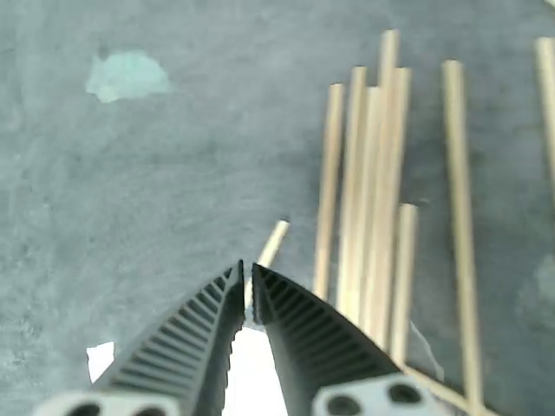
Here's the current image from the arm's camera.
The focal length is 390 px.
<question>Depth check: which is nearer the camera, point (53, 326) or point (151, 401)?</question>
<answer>Point (151, 401).</answer>
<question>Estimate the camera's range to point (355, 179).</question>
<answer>184 mm.</answer>
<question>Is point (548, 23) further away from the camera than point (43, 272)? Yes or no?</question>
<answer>No.</answer>
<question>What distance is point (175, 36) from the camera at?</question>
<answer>195 mm.</answer>
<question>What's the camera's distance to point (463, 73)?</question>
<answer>180 mm.</answer>
